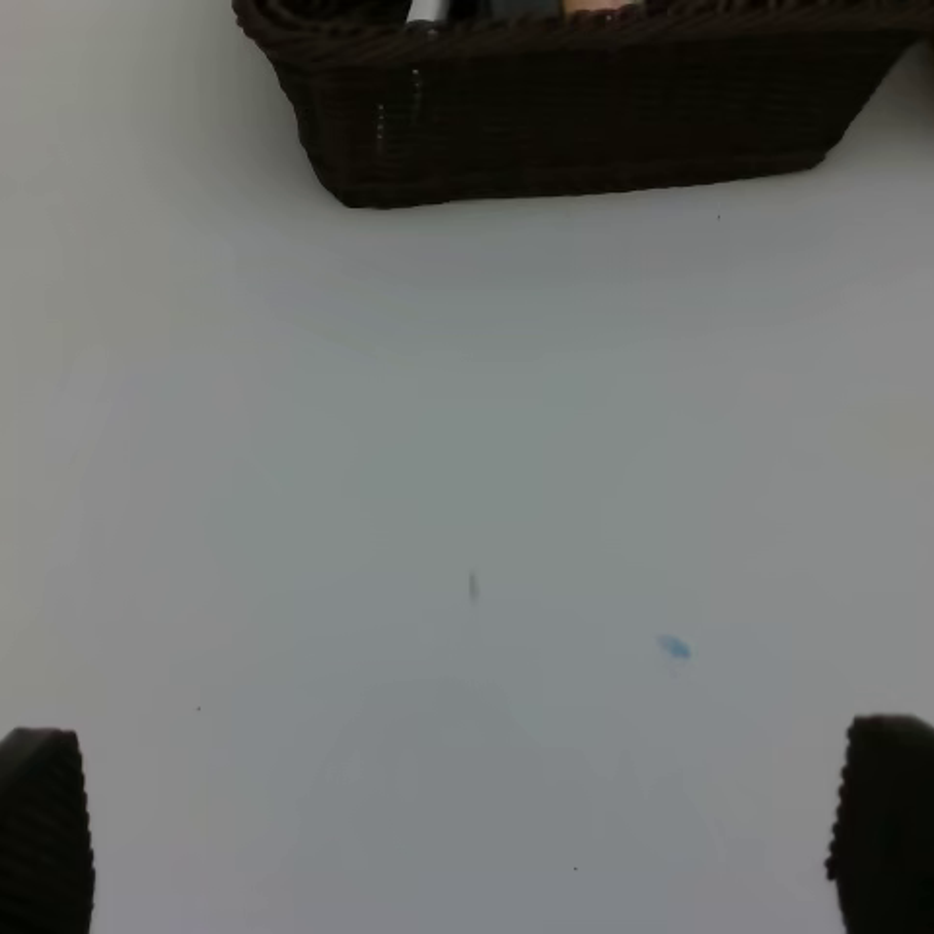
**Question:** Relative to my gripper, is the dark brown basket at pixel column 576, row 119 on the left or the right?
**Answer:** right

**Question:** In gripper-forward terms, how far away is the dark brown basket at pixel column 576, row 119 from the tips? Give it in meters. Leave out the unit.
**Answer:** 0.412

